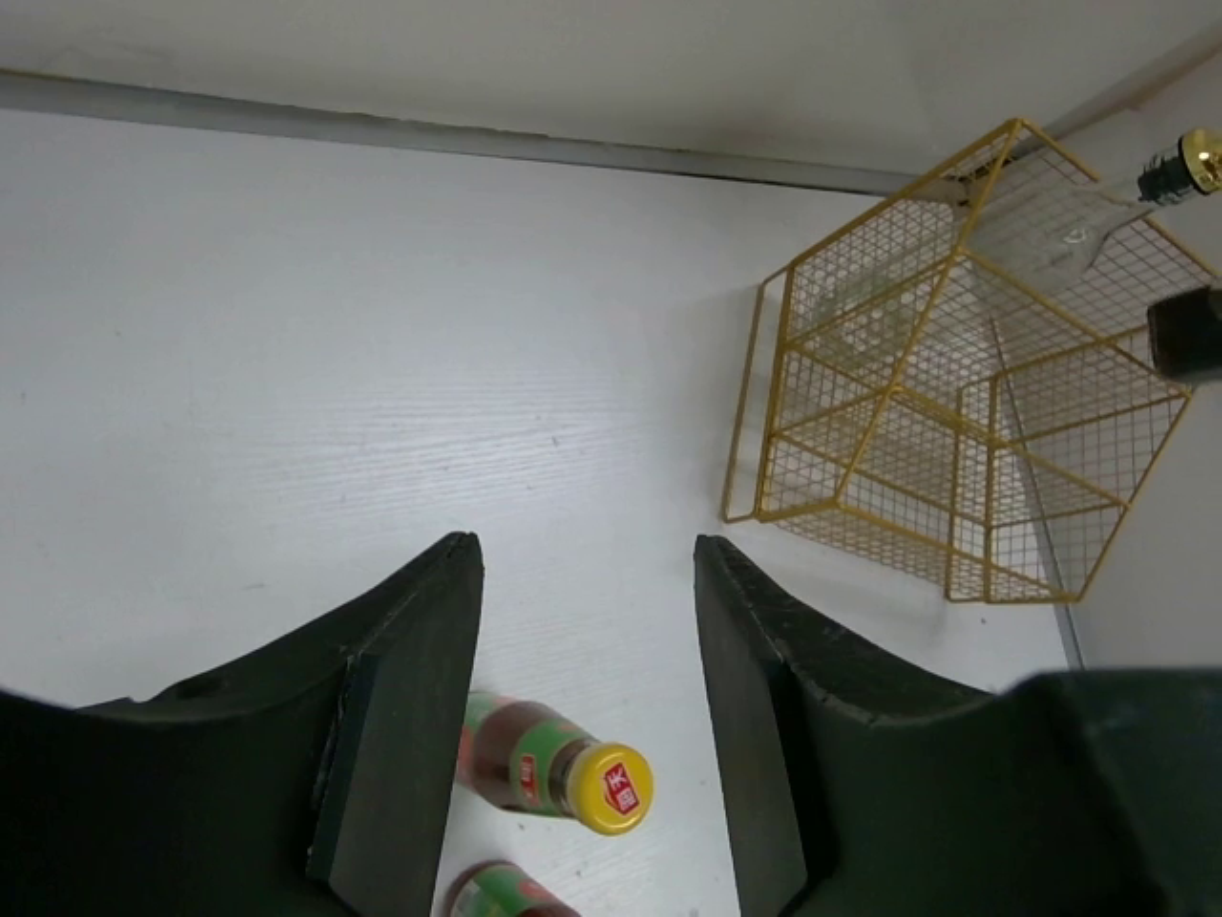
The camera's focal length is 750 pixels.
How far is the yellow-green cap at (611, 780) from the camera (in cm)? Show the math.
Real size: about 3.2 cm
Edges: (611, 744), (611, 833)
Size in pixels = 833 - 744 = 89 px
Depth = focal length * real size / size in pixels = 750 * 3.2 / 89 = 27.0 cm
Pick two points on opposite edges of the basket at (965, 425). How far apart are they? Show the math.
Real size: about 34.9 cm
Edges: (766, 282), (1172, 427)
Size in pixels = sqrt((1172 - 766)^2 + (427 - 282)^2) = 431 px
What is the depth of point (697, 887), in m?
0.49
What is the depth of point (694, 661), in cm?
52.5
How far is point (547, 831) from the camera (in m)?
0.45
